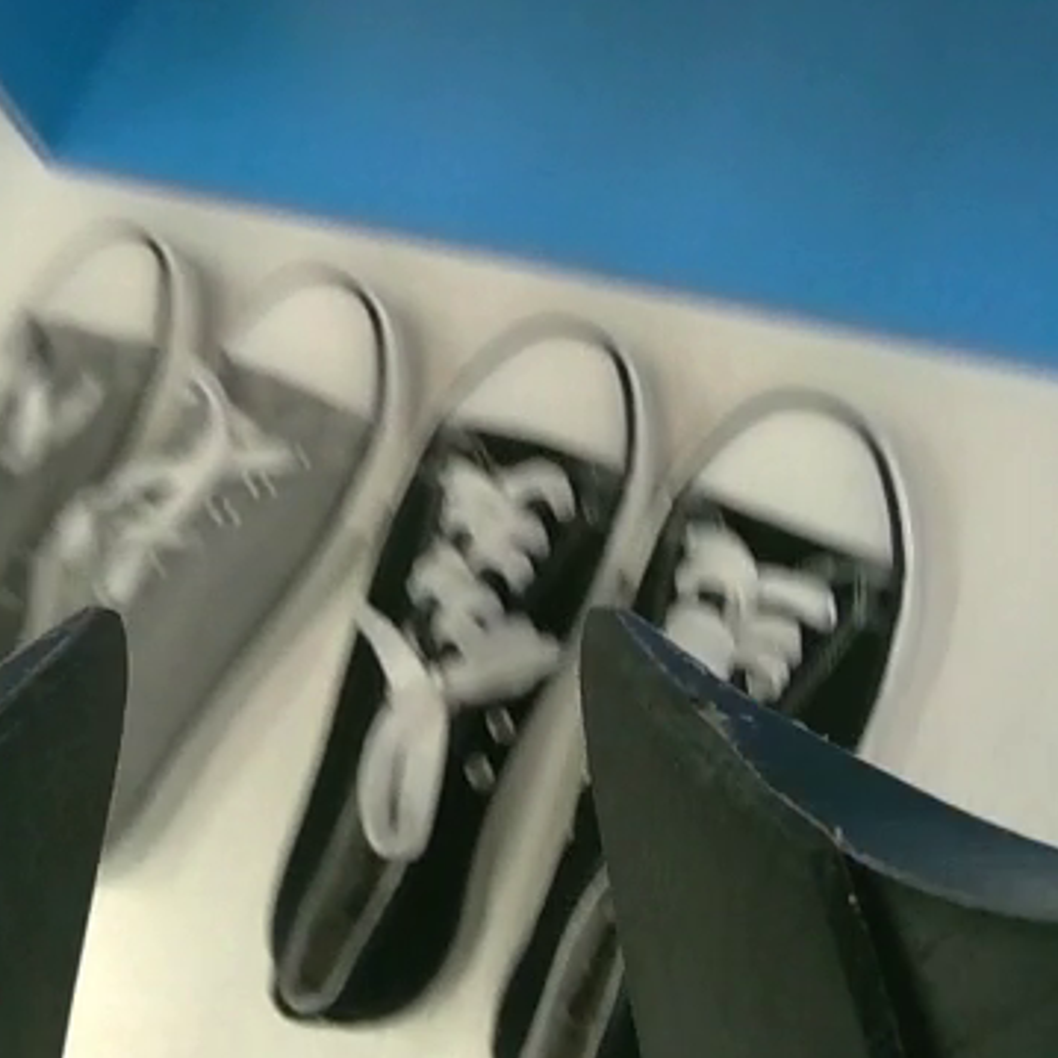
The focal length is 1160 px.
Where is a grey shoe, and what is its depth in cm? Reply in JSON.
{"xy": [207, 529], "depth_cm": 40.2}
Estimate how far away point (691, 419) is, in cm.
43.7
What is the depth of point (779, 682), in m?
0.344
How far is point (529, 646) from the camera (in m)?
0.344
